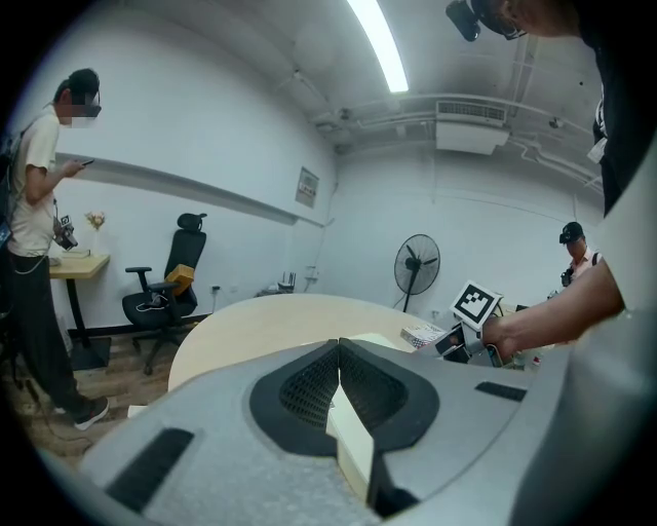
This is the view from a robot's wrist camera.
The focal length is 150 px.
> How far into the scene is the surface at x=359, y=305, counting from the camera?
0.88 meters
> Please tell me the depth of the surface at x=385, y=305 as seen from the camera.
2.38 meters
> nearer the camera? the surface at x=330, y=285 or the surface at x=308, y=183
the surface at x=308, y=183
